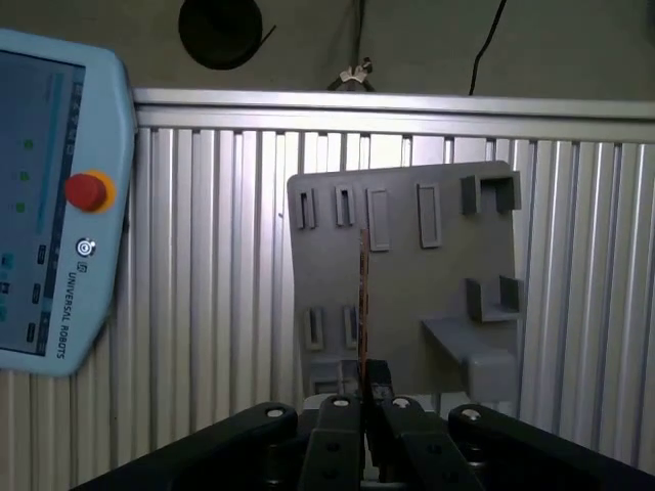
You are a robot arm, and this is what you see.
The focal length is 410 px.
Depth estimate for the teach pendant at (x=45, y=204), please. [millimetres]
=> 353 millimetres
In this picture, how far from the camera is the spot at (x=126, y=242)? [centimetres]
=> 38.3 centimetres
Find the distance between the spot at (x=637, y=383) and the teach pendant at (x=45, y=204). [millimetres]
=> 577 millimetres
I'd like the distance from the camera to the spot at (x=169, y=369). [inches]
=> 15.4 inches
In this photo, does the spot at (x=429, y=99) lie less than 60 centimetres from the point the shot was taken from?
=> yes
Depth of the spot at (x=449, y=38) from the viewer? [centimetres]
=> 117.1 centimetres
